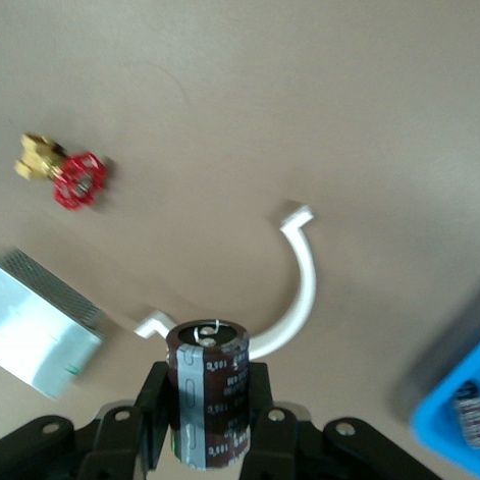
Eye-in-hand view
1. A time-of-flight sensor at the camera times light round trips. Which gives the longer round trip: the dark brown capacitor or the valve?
the valve
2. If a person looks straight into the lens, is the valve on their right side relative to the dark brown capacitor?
yes
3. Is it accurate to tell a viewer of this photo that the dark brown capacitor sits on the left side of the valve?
no
